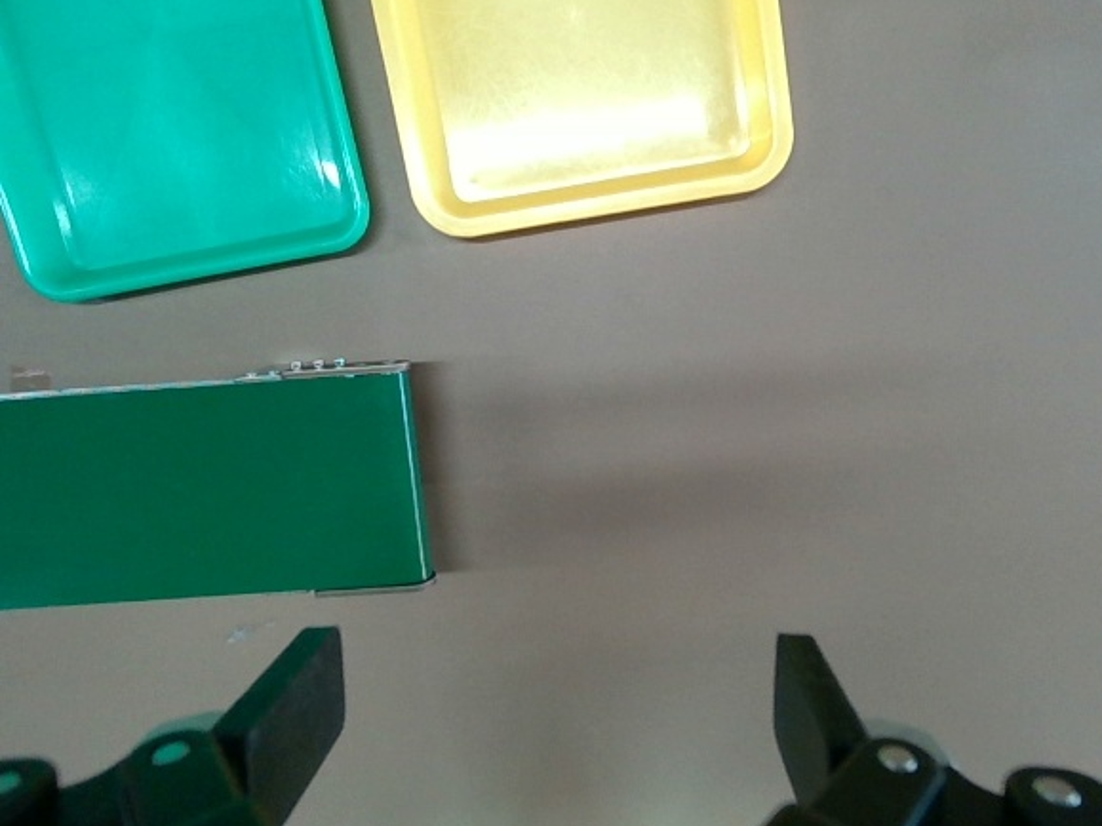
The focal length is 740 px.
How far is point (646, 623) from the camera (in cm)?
58.8
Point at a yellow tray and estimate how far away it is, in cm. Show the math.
Position in the image: (585, 71)
Edges: (390, 83), (781, 37)
Apparent size = sqrt((781 - 390)^2 + (83 - 37)^2) = 394 px
Real size ≈ 26.2 cm
Distance from the camera = focal length * real size / apparent size = 740 * 26.2 / 394 = 49.2 cm
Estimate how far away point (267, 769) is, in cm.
11.7
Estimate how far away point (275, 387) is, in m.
0.48
